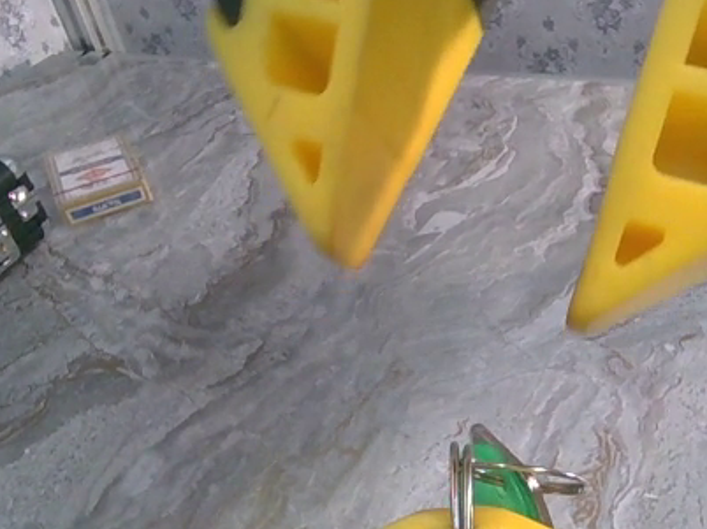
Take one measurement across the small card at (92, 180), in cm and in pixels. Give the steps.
True size ≈ 6.0 cm
Edge pixels: (53, 192), (139, 167)
Size in pixels = √((139 − 53)² + (192 − 167)²) = 90 px
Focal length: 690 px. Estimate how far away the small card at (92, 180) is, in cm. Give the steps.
Depth = focal length × true size / size in pixels = 690 × 6.0 / 90 = 46.0 cm
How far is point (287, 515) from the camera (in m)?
0.299
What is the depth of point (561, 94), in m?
0.585
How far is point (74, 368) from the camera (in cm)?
37.5
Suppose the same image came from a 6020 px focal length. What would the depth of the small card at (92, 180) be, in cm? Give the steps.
Depth = focal length × true size / size in pixels = 6020 × 6.0 / 90 = 401.3 cm
